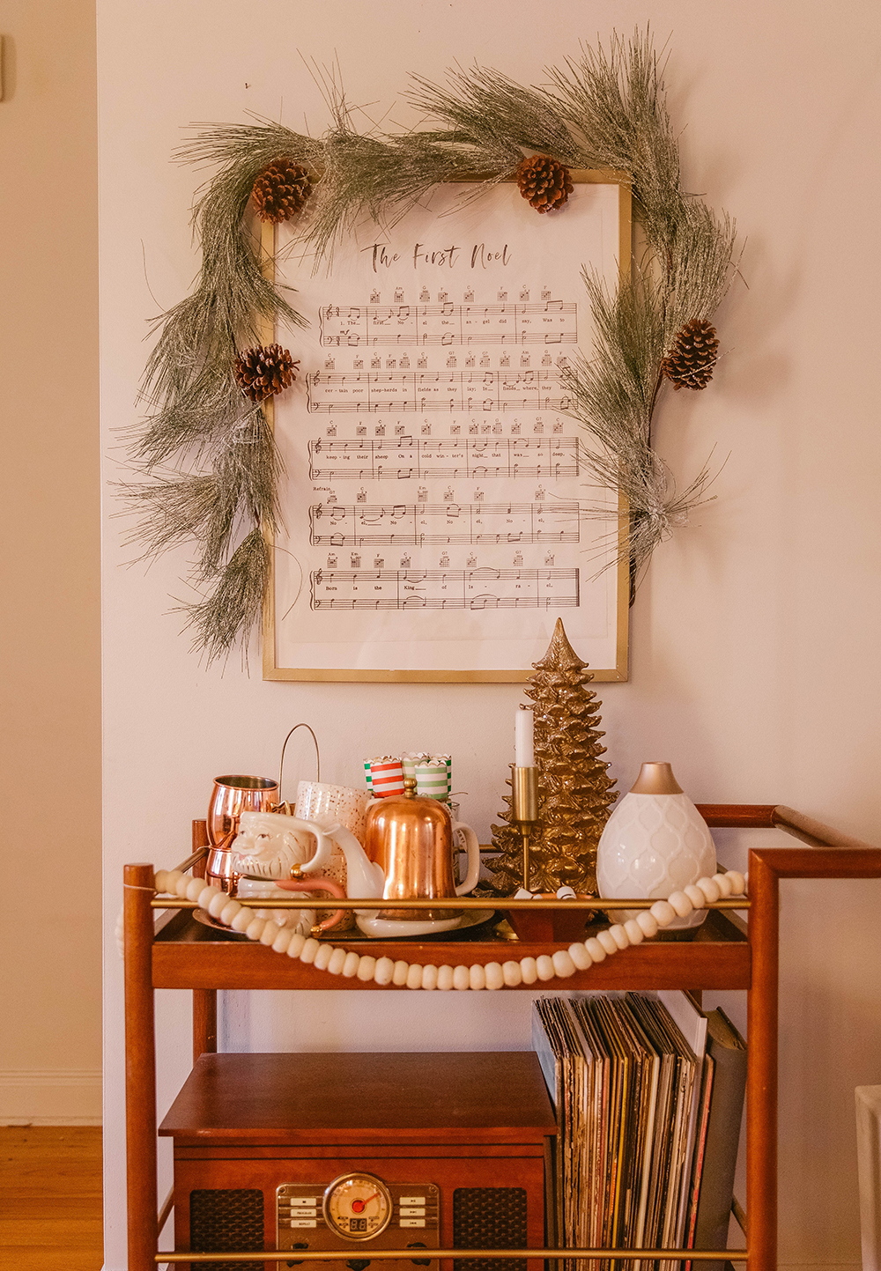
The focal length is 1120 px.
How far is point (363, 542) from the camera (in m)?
1.489
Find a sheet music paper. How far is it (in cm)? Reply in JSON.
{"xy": [441, 442], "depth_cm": 148.9}
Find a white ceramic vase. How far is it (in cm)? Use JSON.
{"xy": [655, 844], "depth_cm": 119.2}
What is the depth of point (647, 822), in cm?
120.4
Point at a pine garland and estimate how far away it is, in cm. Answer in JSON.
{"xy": [384, 180], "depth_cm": 143.1}
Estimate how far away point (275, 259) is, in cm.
147.7
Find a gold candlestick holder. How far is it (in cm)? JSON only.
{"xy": [525, 809], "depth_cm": 124.2}
